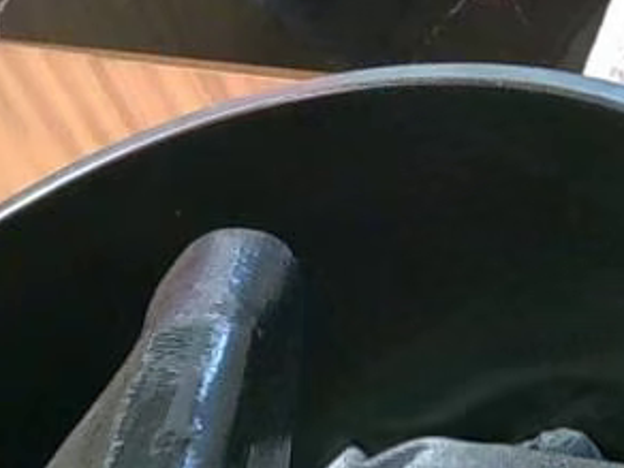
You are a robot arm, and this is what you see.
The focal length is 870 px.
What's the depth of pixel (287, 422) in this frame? Depth: 3.5 inches.
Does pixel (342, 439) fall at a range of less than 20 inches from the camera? yes
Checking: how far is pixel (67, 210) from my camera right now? I'd estimate 11.0 inches.
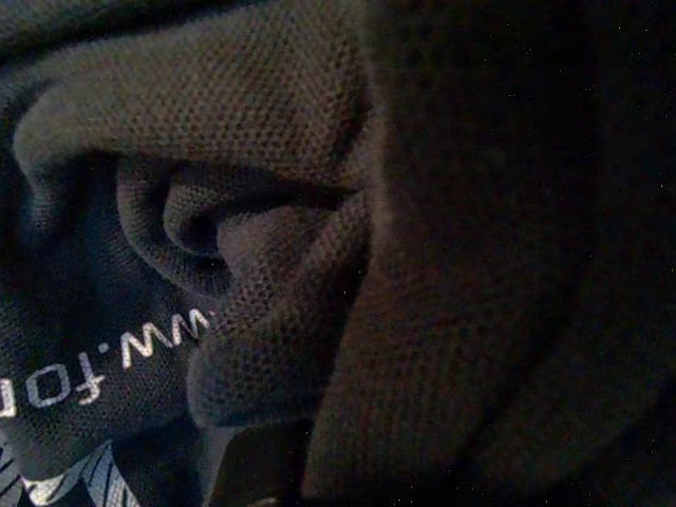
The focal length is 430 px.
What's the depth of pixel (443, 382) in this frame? Depth: 2.1 inches.
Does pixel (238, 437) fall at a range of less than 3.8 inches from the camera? yes
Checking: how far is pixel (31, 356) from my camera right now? I'd estimate 3.2 inches.
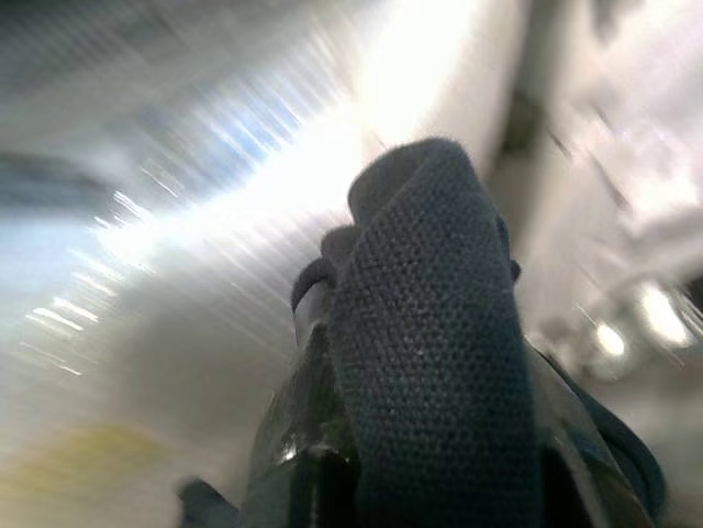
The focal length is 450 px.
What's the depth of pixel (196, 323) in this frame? Depth: 9.6 inches.
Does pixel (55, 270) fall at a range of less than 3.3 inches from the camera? no
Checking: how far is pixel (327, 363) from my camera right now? I'd estimate 2.7 inches.
